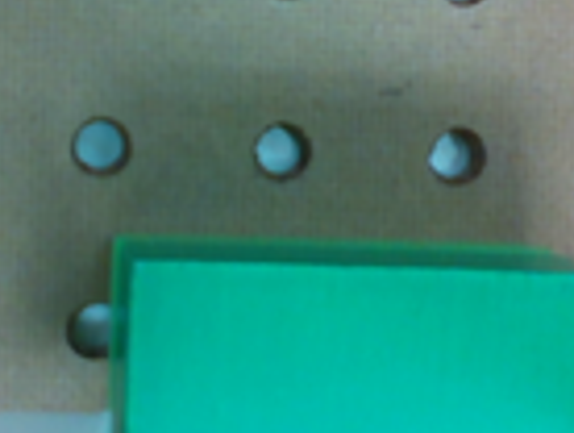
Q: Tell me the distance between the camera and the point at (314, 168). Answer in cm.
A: Around 18.0 cm
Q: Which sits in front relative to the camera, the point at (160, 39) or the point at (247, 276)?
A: The point at (247, 276)
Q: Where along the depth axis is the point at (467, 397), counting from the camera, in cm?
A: Around 14.7 cm
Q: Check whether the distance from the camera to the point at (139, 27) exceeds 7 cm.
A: Yes
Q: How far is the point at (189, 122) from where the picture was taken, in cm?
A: Around 17.5 cm
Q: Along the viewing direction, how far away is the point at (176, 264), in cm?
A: Around 14.1 cm
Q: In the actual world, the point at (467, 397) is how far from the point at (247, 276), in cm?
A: Around 2.8 cm
